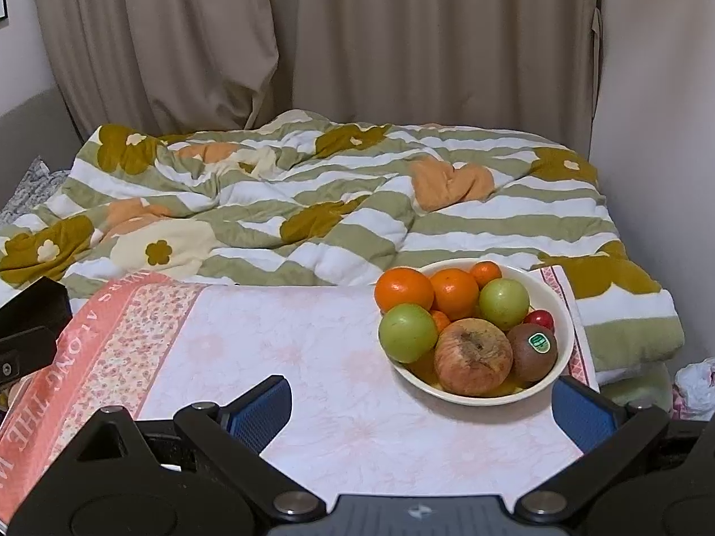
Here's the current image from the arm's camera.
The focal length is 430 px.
Input: Pushing the worn brownish apple from its right side in the image, would it travel toward the middle or the edge of the photo?
Output: The middle.
Input: If you faced the camera, which of your ears, left or right, would be farther from the worn brownish apple?
Output: Right.
